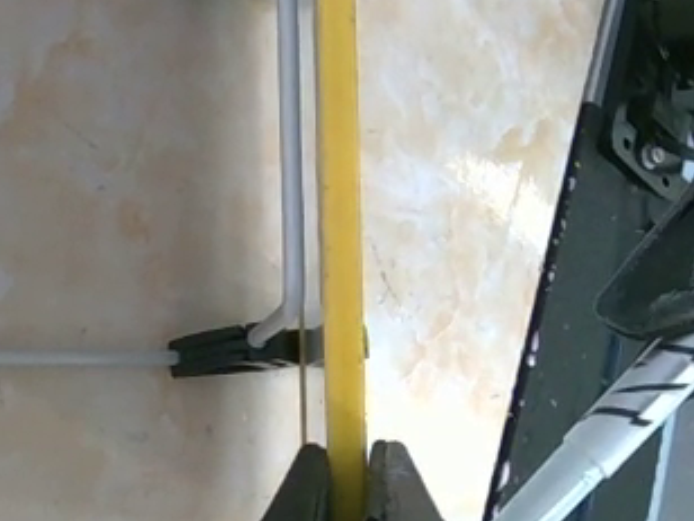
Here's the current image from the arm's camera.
Q1. distance camera the spot at pixel 517,323
(in centimeters) Return JSON.
A1. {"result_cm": 46.7}

Q2. How far off is the spot at pixel 145,409 from whoever took this picture? (in centimeters) Return JSON.
A2. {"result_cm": 32.8}

Q3. I want to know how far the spot at pixel 244,55 is from the camera. (in centimeters) Return JSON.
A3. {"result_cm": 37.6}

